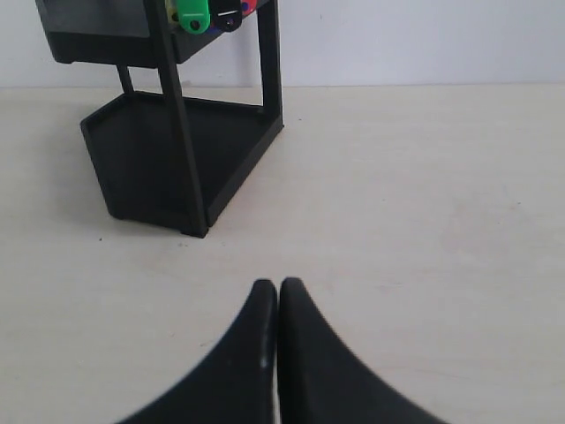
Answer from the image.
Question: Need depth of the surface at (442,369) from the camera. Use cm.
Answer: 28.4 cm

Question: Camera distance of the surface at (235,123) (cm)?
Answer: 54.8 cm

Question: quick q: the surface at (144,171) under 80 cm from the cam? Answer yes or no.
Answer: Yes

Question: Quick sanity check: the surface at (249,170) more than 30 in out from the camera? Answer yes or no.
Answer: No

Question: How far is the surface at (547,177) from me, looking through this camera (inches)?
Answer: 17.6 in

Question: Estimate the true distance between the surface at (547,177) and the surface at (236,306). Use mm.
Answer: 341 mm

